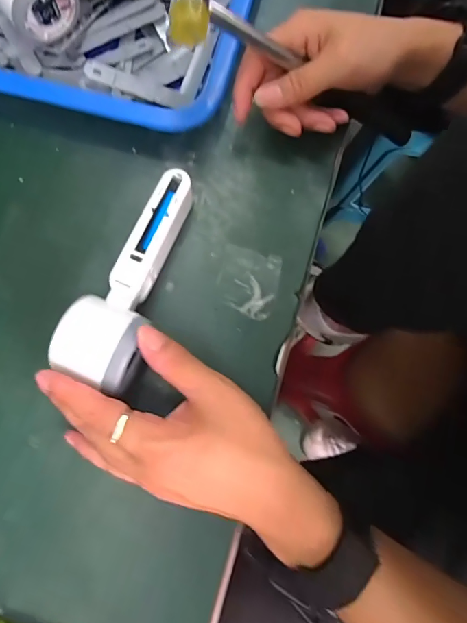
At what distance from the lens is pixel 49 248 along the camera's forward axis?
0.328m

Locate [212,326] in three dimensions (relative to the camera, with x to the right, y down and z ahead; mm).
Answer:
(-17, 10, 321)

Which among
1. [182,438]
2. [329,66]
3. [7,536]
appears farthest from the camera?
[7,536]

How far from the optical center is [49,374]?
0.257 meters

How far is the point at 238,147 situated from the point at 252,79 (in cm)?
6.1

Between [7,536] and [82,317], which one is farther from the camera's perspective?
[7,536]

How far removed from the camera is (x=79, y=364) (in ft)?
0.862

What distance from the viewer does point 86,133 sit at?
0.328m

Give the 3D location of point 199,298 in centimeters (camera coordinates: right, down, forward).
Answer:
(-2.7, -1.2, 32.1)

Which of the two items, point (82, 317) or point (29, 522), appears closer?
point (82, 317)

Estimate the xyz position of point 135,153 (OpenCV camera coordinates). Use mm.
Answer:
(-85, -138, 331)

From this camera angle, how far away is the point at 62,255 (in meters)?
0.329

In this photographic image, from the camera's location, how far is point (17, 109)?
0.323 m

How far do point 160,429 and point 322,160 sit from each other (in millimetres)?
245

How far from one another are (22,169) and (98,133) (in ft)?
0.240

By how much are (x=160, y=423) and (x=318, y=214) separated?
0.656ft

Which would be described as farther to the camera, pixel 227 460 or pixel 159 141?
pixel 159 141

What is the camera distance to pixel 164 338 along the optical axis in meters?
0.265

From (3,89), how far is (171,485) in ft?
1.058

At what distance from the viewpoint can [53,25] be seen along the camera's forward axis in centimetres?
30.7

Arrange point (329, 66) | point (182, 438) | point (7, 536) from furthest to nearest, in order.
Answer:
point (7, 536) → point (329, 66) → point (182, 438)

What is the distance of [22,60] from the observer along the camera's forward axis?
315 millimetres

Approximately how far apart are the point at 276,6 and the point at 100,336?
1.145 feet
